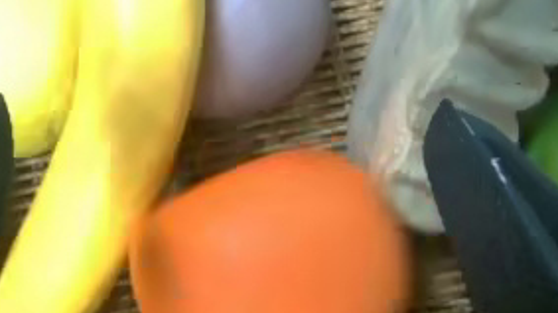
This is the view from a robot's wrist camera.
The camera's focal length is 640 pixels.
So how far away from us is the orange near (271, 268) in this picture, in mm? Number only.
167
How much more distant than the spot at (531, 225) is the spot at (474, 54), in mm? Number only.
67
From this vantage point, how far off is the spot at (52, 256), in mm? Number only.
179
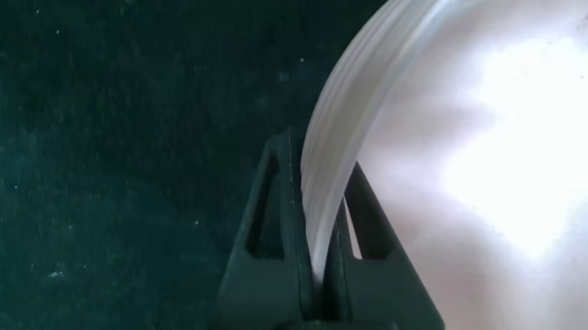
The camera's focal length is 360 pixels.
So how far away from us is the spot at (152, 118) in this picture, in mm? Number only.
129
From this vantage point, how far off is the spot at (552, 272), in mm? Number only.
212
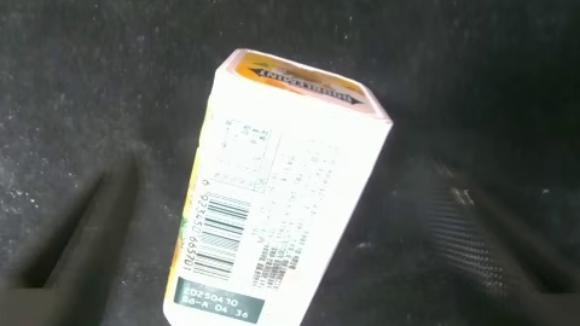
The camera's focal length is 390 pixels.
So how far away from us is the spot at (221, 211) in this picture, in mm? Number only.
97
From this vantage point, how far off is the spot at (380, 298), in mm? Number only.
156
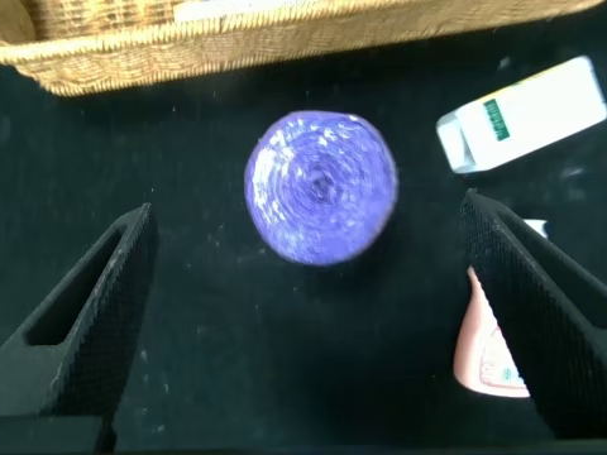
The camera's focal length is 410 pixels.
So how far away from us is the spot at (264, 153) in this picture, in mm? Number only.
164
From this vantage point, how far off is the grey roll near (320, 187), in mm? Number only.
166
